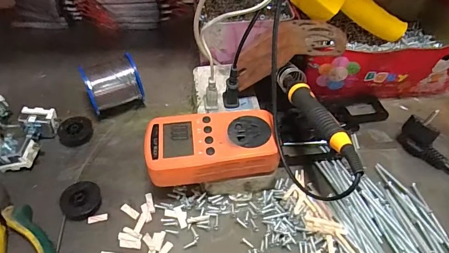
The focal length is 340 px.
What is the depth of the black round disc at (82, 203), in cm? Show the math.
Opposite edges: (59, 200), (101, 200)
True size ≈ 4.3 cm
Apparent size = 101 - 59 = 42 px
Distance from the camera = focal length · true size / apparent size = 340 · 4.3 / 42 = 34.8 cm
